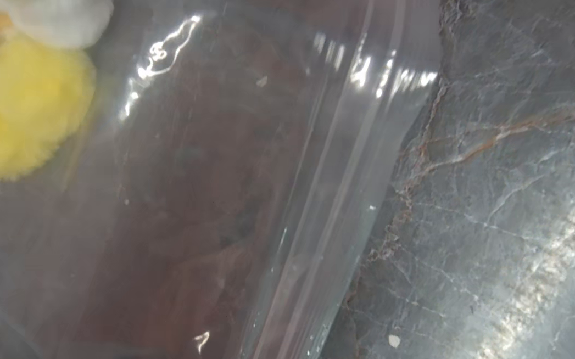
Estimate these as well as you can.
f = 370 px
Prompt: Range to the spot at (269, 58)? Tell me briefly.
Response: Roughly 184 millimetres from the viewpoint.

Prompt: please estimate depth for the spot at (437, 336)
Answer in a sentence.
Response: It's about 157 millimetres away.

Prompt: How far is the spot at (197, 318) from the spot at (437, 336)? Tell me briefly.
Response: Somewhere around 110 millimetres.

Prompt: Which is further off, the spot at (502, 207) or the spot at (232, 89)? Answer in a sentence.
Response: It's the spot at (232, 89).

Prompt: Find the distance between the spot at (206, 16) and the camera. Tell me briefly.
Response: Roughly 193 millimetres.

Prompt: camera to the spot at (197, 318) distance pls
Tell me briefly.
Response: 182 millimetres, roughly.

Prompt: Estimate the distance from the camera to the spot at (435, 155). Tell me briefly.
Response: Maybe 163 millimetres.

